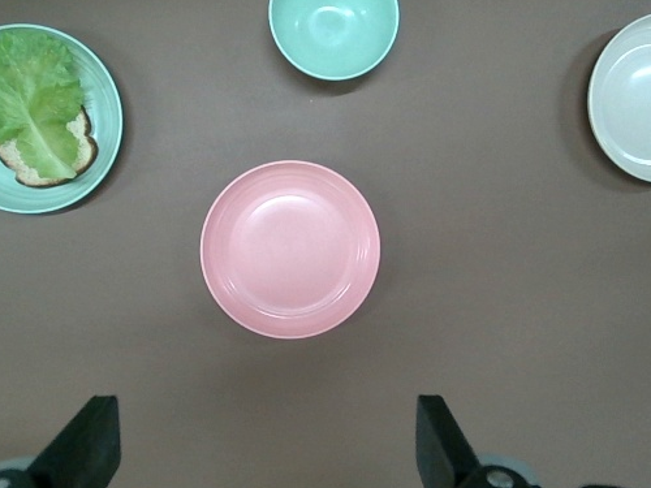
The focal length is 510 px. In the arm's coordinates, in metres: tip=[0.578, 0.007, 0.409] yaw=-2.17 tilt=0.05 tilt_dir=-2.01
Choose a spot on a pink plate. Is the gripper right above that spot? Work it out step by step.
Pink plate: at (290, 249)
Where the gripper would land: (272, 243)
Gap right in the picture ≈ 0.020 m
Gap up in the picture ≈ -0.007 m
Picture right, in the arm's axes = (cos(yaw), sin(yaw)) = (cos(-2.17), sin(-2.17)) = (-0.564, -0.826)
Picture up, in the arm's axes = (-sin(yaw), cos(yaw)) = (0.826, -0.564)
Move = gap right * picture right + gap up * picture up = 0.020 * (-0.564, -0.826) + (-0.007) * (0.826, -0.564) = (-0.017, -0.013) m
New position = tip + move = (0.578, 0.007) + (-0.017, -0.013) = (0.561, -0.006) m
Length of the move = sqrt((-0.017)^2 + (-0.013)^2) = 0.021 m
Lined up (within 0.02 m)? 0.021 >= 0.02, so no
